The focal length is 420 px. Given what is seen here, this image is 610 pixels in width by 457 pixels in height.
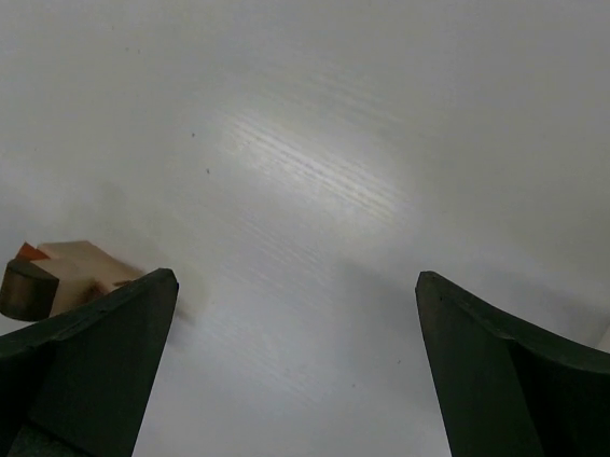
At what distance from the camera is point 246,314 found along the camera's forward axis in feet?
0.990

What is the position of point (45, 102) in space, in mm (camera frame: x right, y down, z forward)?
(-225, -109, 365)

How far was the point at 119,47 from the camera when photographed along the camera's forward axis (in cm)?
33.8

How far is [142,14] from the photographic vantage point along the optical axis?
330 millimetres

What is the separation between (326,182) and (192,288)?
128 millimetres

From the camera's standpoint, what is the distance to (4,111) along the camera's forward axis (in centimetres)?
38.2

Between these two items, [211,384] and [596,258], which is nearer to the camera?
[596,258]

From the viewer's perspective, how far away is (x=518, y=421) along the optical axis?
76 mm

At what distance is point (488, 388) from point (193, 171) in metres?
0.269

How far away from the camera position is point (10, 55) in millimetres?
379

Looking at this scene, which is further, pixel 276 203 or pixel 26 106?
pixel 26 106

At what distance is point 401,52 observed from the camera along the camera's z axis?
264 millimetres

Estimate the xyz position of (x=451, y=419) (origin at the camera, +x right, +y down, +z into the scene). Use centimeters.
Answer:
(3.9, 5.1, 11.3)

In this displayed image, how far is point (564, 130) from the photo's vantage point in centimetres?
23.4

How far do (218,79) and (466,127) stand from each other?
17.6 centimetres
